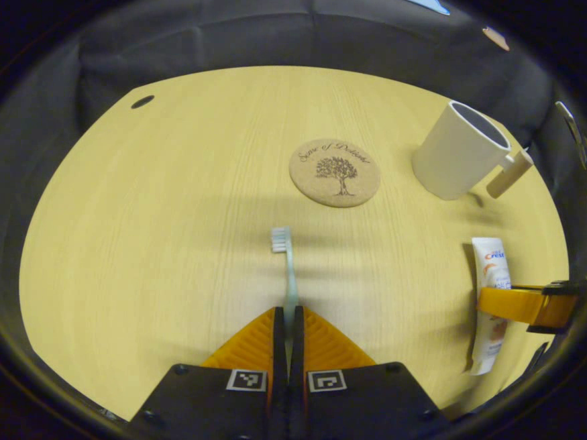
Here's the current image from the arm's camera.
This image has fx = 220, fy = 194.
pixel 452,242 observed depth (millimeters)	187
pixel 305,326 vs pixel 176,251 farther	pixel 176,251
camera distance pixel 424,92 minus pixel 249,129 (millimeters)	134
